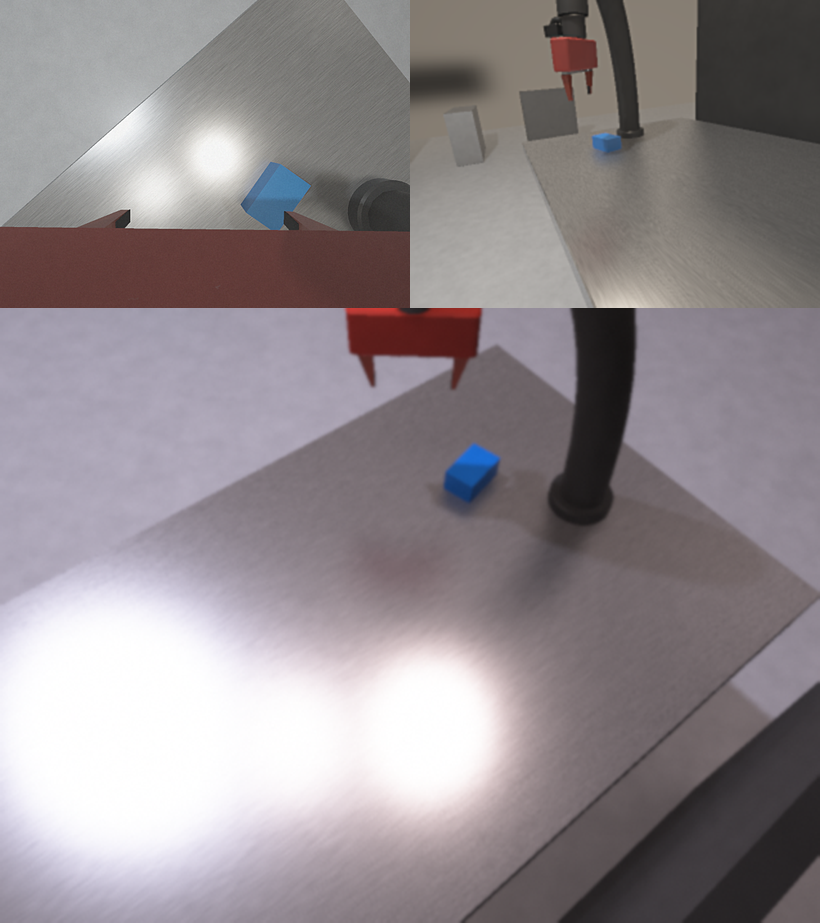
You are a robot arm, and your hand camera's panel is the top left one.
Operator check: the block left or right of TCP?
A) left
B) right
B
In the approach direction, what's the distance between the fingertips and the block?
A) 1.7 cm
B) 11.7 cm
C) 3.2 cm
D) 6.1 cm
B
